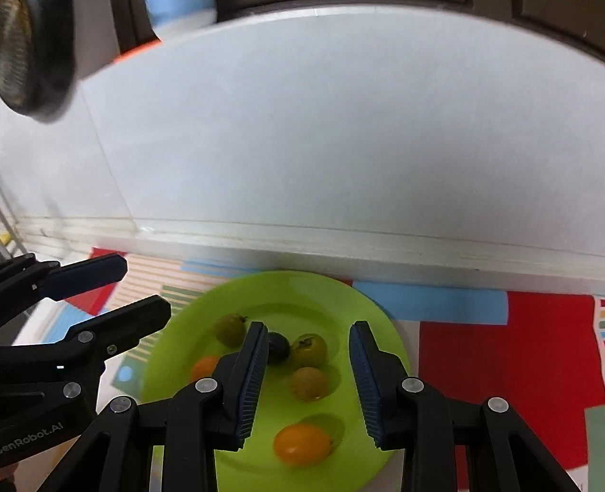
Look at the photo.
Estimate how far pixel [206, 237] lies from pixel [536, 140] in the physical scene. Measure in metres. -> 0.320 metres
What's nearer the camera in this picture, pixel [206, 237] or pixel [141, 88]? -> pixel [141, 88]
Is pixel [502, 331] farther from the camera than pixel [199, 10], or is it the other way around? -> Pixel [502, 331], by depth.
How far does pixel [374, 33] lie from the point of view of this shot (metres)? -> Looks like 0.146 metres.
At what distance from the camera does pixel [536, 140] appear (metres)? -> About 0.156 metres from the camera.
